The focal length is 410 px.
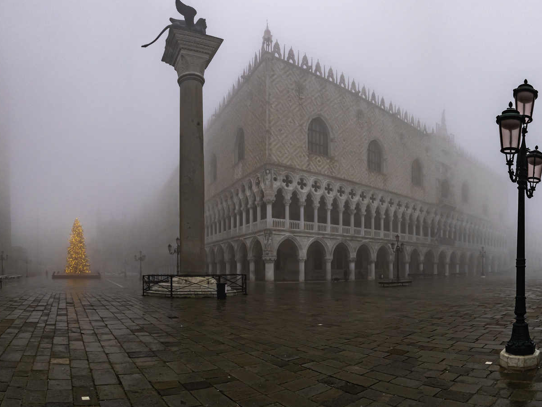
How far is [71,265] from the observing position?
158 feet

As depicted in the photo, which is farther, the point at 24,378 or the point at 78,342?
the point at 78,342

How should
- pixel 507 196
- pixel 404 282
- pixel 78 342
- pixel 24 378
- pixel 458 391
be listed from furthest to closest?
pixel 507 196 → pixel 404 282 → pixel 78 342 → pixel 24 378 → pixel 458 391

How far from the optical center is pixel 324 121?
3438cm

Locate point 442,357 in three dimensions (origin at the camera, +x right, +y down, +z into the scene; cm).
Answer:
(241, 215, 560)

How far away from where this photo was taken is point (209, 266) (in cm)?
4407

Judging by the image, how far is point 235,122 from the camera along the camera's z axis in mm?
36881

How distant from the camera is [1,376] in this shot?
201 inches

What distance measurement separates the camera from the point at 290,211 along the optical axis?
36925mm

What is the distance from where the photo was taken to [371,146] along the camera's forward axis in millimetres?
38883

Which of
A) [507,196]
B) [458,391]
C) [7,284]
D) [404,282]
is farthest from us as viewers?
[507,196]

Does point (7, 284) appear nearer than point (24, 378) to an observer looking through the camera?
No

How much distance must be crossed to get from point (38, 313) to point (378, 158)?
33147mm

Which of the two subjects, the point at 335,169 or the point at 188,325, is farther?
the point at 335,169

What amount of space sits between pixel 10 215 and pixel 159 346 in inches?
3237

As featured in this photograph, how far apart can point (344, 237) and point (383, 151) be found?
1033 centimetres

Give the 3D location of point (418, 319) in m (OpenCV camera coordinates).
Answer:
(3.42, 2.68, 9.31)

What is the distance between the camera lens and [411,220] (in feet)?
139

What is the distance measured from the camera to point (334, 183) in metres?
34.2

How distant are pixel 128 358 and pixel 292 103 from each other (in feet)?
92.4

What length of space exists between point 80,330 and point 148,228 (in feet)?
251

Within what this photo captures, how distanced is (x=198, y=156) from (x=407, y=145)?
31.0m

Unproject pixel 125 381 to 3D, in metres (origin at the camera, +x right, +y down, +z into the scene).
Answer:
(-1.59, 1.97, 4.92)
